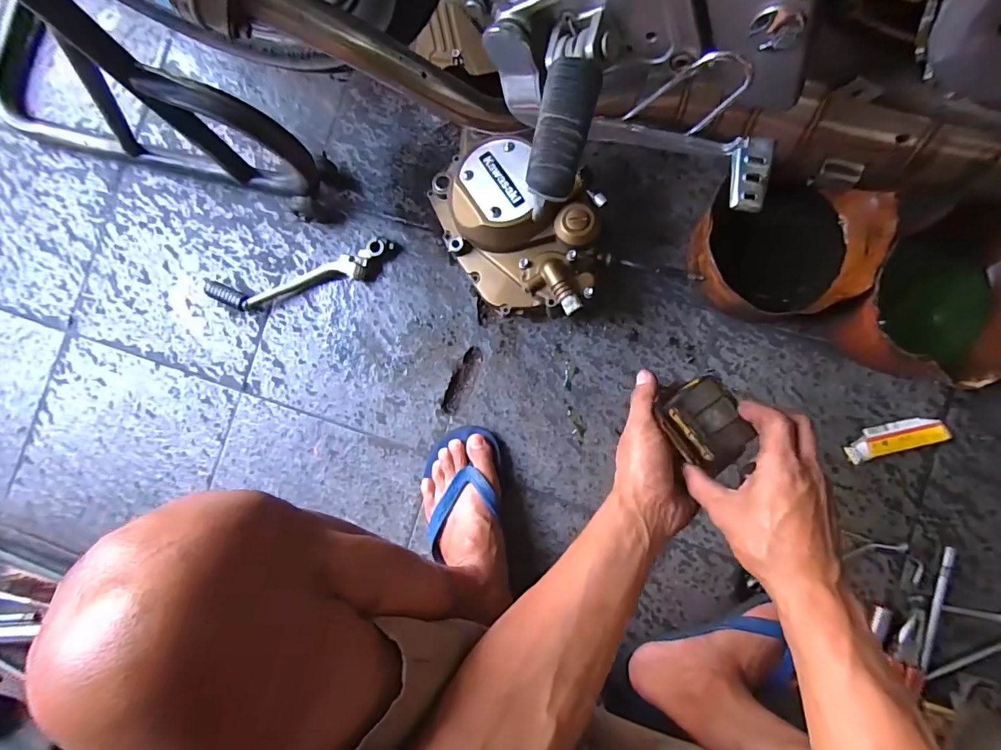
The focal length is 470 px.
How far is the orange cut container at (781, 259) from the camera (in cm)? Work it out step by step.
Endpoints: (689, 246), (892, 246)
Actual size ≈ 24.4 cm
Apparent size = 892 − 689 = 203 px
Distance = focal length × actual size / apparent size = 470 × 24.4 / 203 = 56.5 cm
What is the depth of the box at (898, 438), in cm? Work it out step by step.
Endpoints: (844, 452), (946, 426)
Actual size ≈ 13.1 cm
Apparent size = √((946 − 844)² + (452 − 426)²) = 105 px
Distance = focal length × actual size / apparent size = 470 × 13.1 / 105 = 58.6 cm
